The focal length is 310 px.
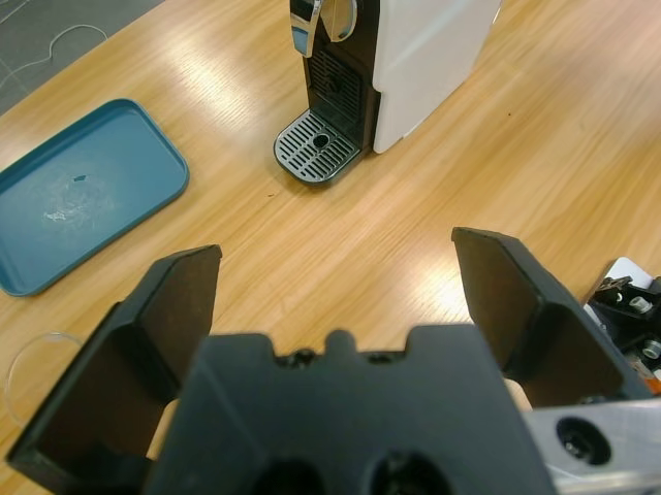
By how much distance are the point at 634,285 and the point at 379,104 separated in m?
0.325

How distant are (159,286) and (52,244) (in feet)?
1.243

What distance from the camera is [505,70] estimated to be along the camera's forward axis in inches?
16.11

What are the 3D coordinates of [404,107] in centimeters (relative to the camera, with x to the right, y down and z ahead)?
(7.0, -16.7, 32.0)

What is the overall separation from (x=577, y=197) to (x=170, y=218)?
473mm

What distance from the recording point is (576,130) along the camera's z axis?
0.382m

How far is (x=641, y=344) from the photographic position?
27.1 cm

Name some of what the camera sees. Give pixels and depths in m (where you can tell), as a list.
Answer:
- drip grate (315, 146): 0.348 m
- clear tumbler (31, 360)

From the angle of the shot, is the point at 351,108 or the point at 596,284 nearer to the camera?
the point at 351,108

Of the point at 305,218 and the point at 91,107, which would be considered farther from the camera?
the point at 91,107

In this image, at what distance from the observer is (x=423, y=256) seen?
338 mm

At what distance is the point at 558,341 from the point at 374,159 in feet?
1.096

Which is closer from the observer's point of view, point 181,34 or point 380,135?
point 380,135

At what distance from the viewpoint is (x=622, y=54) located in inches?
16.48

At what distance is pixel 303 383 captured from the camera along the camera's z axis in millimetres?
50

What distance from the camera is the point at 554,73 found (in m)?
0.407

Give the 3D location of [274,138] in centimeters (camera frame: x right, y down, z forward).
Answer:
(-7.9, -16.1, 38.2)

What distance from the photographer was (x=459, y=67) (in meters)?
0.349
